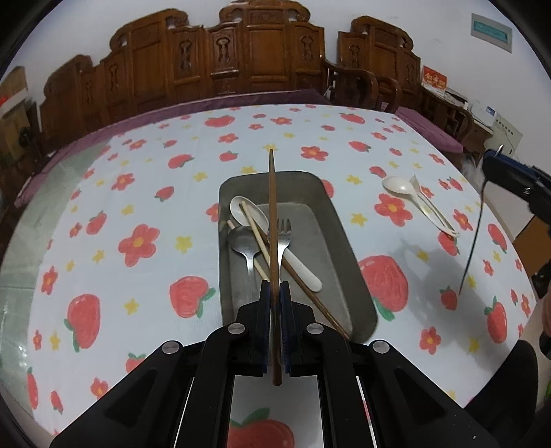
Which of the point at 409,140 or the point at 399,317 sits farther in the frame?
the point at 409,140

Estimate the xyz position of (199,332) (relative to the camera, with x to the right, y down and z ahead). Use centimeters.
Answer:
(-7.6, 9.8, 18.7)

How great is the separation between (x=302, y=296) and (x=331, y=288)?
0.034 meters

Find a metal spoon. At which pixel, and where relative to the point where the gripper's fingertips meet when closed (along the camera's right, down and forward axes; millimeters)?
[243, 245], offset (-35, -23, 103)

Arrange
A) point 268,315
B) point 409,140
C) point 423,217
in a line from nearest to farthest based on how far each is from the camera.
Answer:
point 268,315, point 423,217, point 409,140

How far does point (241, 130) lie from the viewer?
44.4 centimetres

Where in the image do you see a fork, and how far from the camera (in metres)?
[283,234], 0.239 metres

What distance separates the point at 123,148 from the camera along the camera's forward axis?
428 mm

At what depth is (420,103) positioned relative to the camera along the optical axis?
1077mm

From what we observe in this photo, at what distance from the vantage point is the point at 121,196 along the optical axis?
30.8cm

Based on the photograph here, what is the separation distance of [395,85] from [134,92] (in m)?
1.381

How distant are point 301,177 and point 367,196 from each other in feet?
0.422

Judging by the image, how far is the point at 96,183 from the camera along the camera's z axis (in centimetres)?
34.1

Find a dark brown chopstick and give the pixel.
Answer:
(272, 214)

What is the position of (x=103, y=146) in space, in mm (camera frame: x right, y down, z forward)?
(-543, -278, 460)

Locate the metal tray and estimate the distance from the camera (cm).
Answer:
(331, 221), 23.1 cm

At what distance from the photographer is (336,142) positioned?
1.386ft

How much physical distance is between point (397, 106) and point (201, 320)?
0.984 m

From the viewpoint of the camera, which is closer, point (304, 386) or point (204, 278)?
point (304, 386)

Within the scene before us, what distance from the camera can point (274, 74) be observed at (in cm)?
96.7

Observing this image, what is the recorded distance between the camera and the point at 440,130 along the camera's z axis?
893 millimetres
